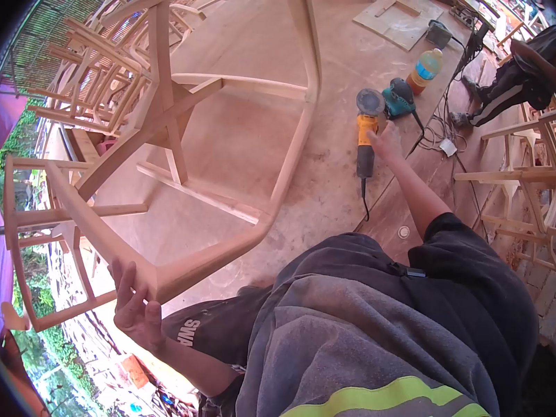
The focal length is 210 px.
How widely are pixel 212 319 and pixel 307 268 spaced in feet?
0.884

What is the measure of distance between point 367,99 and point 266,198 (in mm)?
471

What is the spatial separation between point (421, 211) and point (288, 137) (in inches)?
20.53

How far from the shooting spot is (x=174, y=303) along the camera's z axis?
86.5 cm

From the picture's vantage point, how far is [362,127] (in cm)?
60.3

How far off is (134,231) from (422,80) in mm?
1358

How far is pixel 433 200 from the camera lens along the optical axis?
1.199 feet

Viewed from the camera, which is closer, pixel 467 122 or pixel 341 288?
pixel 341 288

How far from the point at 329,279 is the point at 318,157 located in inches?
20.47

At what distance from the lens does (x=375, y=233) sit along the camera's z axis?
4.528ft

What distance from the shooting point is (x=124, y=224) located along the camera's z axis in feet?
2.909

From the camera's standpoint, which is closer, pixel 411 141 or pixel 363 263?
pixel 363 263

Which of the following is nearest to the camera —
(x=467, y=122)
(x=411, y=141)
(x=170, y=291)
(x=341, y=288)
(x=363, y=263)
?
(x=341, y=288)

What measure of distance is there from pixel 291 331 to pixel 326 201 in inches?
21.46

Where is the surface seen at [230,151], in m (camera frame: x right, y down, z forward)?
(-0.180, -0.210, 0.767)

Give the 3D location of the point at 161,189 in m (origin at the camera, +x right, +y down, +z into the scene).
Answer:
(-0.513, -0.083, 0.838)

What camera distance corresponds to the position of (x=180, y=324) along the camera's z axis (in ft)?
1.417

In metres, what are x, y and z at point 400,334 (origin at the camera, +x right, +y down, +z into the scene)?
(0.096, 0.102, 0.128)

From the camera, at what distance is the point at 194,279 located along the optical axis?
0.994ft

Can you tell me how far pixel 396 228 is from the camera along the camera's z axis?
1318 mm

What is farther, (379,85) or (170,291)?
(379,85)

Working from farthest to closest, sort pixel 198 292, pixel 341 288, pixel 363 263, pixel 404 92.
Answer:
pixel 198 292 → pixel 404 92 → pixel 363 263 → pixel 341 288

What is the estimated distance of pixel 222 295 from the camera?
0.801 metres
